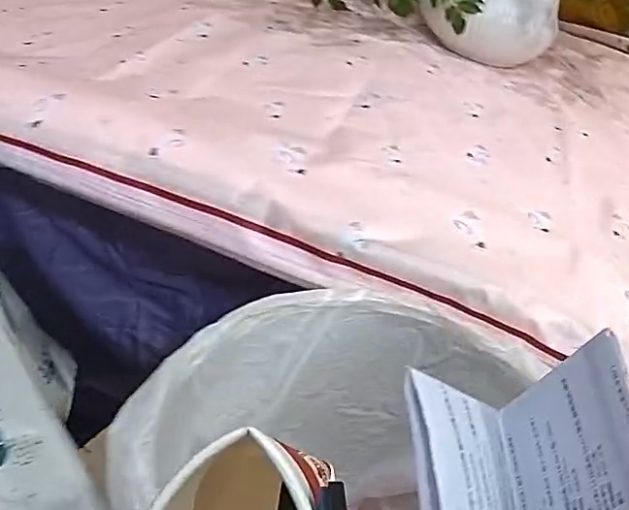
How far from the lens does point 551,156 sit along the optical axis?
500 mm

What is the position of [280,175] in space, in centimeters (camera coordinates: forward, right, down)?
(38.0, -2.2, -5.2)

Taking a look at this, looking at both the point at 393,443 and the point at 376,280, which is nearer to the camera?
the point at 376,280

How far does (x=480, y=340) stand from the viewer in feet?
1.10

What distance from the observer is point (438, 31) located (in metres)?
0.64

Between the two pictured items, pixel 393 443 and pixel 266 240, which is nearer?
pixel 266 240

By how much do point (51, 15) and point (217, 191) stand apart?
39.4 centimetres

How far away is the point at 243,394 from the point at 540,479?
0.637 ft

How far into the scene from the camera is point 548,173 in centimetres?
47.6

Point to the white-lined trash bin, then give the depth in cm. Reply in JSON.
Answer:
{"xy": [312, 354], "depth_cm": 35.9}

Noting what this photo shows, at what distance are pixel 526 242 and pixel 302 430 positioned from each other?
202 mm

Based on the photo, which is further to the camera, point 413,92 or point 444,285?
point 413,92

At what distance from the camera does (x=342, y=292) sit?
343 mm

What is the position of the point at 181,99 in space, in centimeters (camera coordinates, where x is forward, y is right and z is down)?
(45.0, -10.3, -12.4)

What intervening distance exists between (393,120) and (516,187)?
0.379ft

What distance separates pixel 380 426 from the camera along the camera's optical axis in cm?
40.7

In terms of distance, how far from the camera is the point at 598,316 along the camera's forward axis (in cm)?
33.9

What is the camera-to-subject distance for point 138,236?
60.1 centimetres
